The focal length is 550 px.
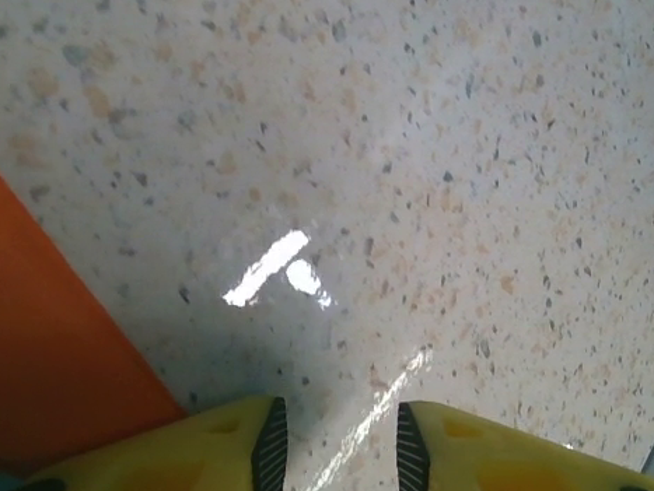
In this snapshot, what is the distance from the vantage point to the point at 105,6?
7.4 centimetres

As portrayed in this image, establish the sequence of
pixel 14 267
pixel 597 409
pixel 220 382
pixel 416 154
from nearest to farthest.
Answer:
1. pixel 14 267
2. pixel 220 382
3. pixel 416 154
4. pixel 597 409

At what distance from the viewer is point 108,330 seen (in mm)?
79

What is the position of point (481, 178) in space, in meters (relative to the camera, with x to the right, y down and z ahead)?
(0.036, -0.016, 0.125)

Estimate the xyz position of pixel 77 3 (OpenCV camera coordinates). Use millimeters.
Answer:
(-34, -33, 72)

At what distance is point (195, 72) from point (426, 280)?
64 millimetres

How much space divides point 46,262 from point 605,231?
151mm

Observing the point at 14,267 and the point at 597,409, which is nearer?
the point at 14,267

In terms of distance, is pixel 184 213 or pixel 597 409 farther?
pixel 597 409

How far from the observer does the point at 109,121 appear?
7.6cm

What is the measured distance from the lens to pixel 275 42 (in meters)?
0.090

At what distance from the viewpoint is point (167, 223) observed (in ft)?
0.272

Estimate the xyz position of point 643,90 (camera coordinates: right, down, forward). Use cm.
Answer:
(10.0, -4.9, 16.8)

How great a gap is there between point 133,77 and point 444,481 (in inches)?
2.66

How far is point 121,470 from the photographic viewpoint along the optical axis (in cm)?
6.7

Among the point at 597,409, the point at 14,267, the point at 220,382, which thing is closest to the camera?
the point at 14,267

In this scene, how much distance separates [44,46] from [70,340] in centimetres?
4.0

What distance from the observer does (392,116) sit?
10.7cm

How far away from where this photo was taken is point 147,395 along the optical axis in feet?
0.274

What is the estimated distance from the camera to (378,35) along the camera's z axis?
10.3 centimetres

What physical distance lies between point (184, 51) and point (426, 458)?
6.7 cm

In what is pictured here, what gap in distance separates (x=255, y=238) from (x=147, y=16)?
3.8cm

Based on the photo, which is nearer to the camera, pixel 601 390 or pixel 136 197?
pixel 136 197
